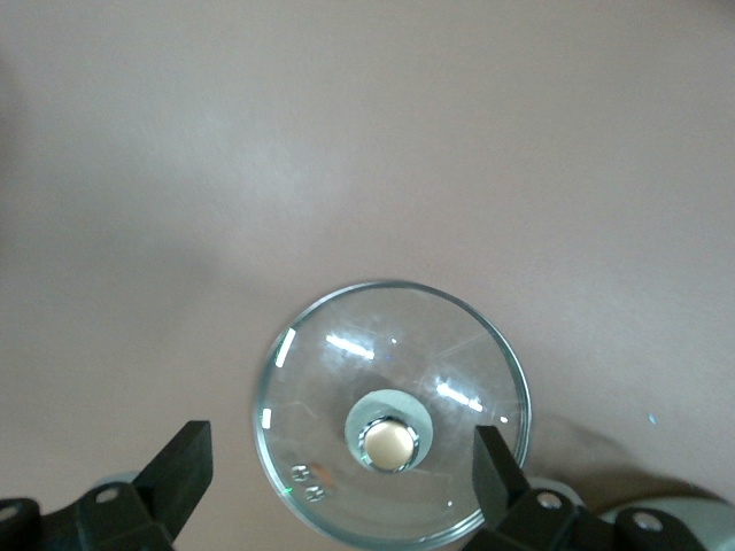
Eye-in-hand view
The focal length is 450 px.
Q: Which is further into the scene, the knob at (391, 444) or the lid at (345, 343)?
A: The lid
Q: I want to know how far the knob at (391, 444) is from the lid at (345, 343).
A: 10.0 cm
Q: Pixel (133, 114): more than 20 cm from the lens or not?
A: Yes
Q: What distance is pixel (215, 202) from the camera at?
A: 39.9 cm
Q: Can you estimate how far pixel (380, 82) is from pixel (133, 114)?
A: 22.5 cm
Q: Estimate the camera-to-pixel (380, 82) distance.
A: 38.7 cm
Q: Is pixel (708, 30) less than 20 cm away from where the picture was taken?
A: No
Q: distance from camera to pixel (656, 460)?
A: 38.4 cm
